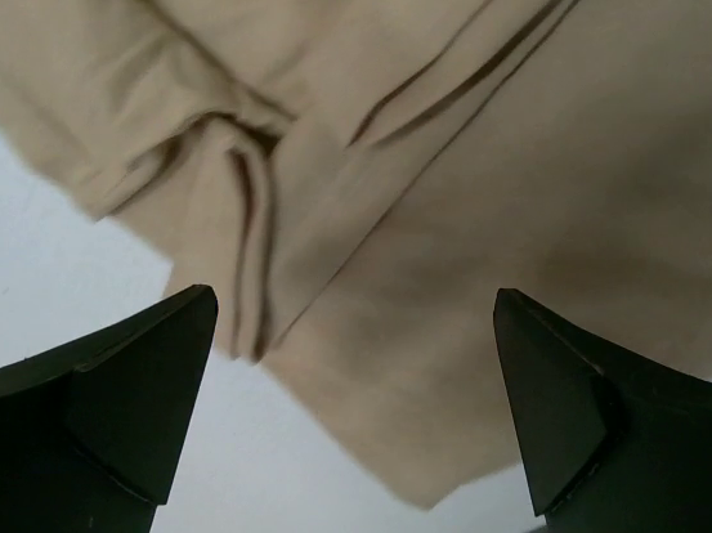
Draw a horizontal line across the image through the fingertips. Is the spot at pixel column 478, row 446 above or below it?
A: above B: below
B: below
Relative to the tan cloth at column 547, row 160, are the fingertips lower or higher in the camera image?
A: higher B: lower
B: lower
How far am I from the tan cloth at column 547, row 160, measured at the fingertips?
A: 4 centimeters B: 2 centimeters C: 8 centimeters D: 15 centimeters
C: 8 centimeters
